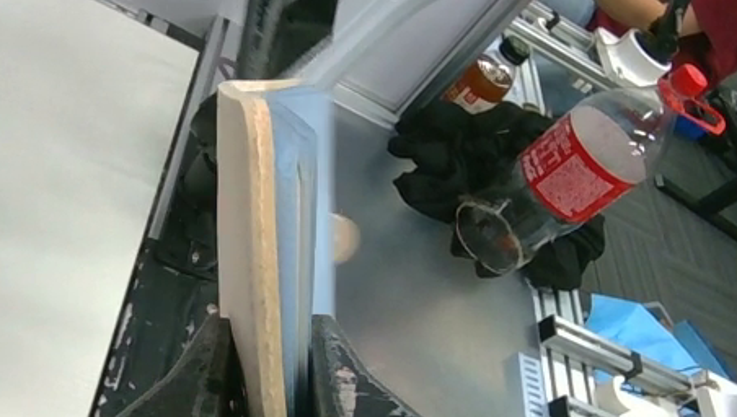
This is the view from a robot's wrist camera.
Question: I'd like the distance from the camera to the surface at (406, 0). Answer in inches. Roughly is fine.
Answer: The depth is 22 in.

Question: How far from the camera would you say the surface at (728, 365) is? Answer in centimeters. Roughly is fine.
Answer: I'd estimate 293 cm.

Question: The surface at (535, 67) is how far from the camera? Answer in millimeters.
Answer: It's 1410 mm away.

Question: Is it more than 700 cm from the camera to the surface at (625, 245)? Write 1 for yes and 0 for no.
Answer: 0

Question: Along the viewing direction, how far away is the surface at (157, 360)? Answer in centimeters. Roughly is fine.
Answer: It's 59 cm away.

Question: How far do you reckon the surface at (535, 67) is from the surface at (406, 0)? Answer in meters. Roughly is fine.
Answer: Close to 0.90 m.

